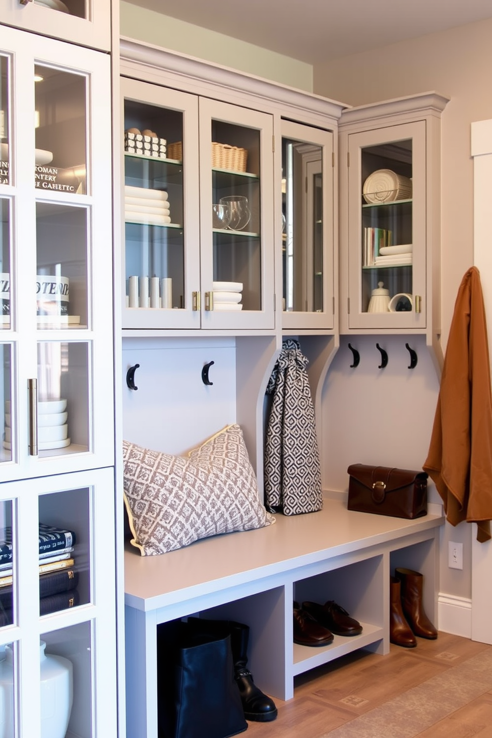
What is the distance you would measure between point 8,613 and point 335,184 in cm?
236

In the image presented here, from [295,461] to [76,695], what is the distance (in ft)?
5.06

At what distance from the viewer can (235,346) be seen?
3.55 metres

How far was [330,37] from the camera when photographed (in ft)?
11.7

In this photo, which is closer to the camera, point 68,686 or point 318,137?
point 68,686

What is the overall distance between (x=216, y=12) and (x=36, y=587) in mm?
2354

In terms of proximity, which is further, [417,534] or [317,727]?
[417,534]

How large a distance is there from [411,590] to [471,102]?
2.11 metres

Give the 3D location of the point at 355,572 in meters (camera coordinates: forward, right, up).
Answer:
(3.38, 0.46, -0.85)

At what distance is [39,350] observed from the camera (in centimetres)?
210

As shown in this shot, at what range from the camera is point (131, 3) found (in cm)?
316

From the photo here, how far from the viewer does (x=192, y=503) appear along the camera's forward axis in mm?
2922

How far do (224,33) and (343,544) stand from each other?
2.21 metres

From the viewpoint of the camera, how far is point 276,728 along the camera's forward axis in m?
2.69

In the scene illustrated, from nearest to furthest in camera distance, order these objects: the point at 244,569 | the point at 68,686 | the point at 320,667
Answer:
1. the point at 68,686
2. the point at 244,569
3. the point at 320,667

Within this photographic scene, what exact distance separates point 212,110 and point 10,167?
3.97 ft

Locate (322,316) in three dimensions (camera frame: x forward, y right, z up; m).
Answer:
(3.59, 0.34, 0.23)

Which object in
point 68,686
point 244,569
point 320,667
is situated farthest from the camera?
point 320,667

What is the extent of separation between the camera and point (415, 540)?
137 inches

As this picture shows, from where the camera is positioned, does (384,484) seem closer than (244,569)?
No

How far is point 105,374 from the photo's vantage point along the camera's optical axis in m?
2.22

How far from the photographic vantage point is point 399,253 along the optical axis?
3500 millimetres

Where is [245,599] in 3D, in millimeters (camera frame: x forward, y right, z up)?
(2994, -3, -857)
